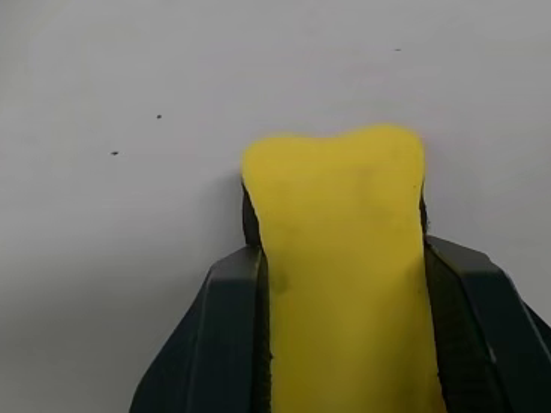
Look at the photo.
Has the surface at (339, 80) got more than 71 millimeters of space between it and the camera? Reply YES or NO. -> YES.
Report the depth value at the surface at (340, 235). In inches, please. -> ~3.8 inches.
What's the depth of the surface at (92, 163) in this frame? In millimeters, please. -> ~126 millimeters.
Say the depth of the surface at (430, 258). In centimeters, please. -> ~9.0 centimeters.
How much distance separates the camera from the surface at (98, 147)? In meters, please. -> ~0.129 meters.
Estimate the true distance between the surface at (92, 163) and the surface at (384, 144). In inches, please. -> ~2.4 inches.
